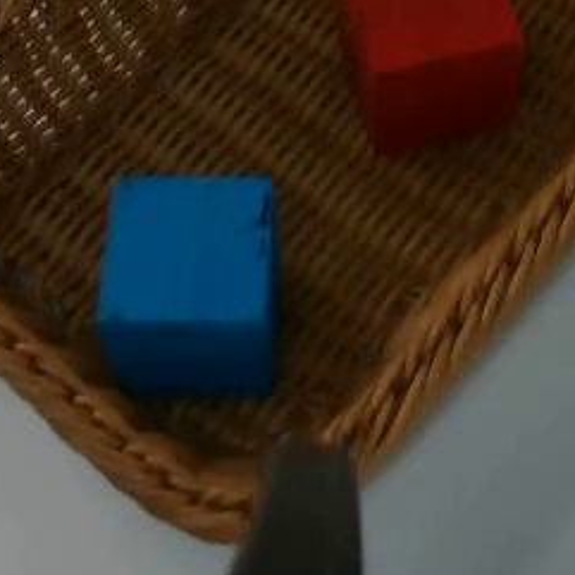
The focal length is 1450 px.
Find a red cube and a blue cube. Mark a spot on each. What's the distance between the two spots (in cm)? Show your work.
Red cube: at (433, 27), depth ≈ 45.8 cm
Blue cube: at (189, 270), depth ≈ 41.8 cm
Gap in the image plane ≈ 10.6 cm
Depth gap = 45.8 - 41.8 = 4.0 cm
Straight-line distance = √(gap in the image plane² + depth gap²) = √(10.6² + 4.0²) = 11.3 cm
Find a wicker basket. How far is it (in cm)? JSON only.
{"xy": [163, 44], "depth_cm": 52.1}
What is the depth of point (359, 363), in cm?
45.4
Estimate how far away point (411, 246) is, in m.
0.475
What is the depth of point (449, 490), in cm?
44.1
